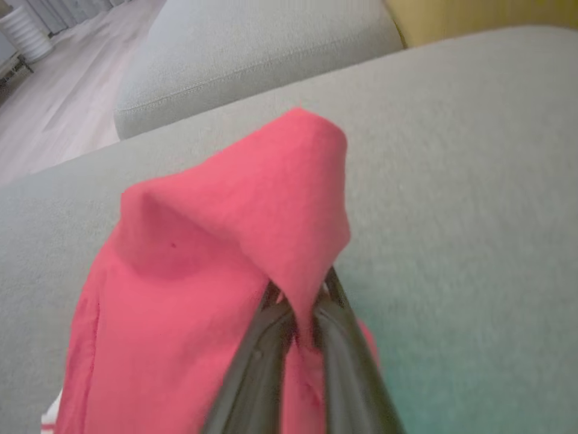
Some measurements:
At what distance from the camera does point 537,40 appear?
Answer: About 310 mm from the camera.
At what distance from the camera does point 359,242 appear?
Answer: About 194 mm from the camera.
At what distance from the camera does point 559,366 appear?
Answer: About 128 mm from the camera.
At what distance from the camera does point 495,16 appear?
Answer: About 405 mm from the camera.
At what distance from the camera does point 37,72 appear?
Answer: About 2444 mm from the camera.
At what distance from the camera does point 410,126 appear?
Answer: About 251 mm from the camera.
